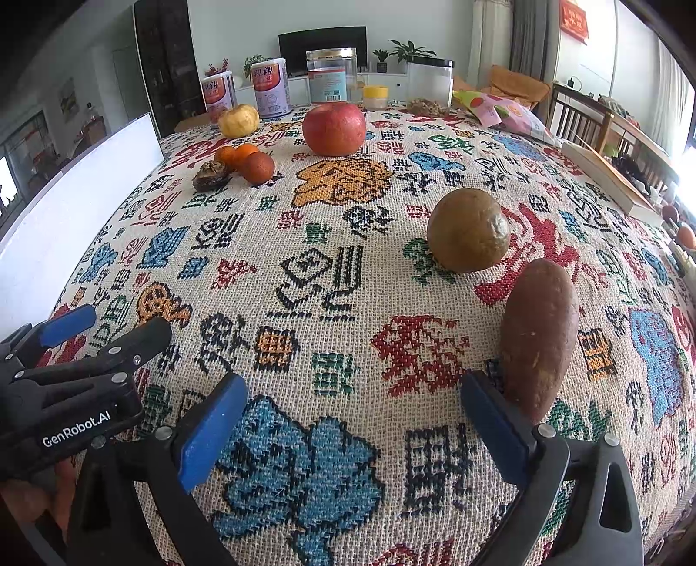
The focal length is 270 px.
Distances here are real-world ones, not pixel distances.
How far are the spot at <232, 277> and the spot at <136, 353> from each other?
7.5 cm
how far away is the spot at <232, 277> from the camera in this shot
15.2 cm
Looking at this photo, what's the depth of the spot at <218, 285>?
14.8 cm
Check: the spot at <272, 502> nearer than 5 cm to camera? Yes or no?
no
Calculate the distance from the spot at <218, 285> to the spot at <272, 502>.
12.2 cm
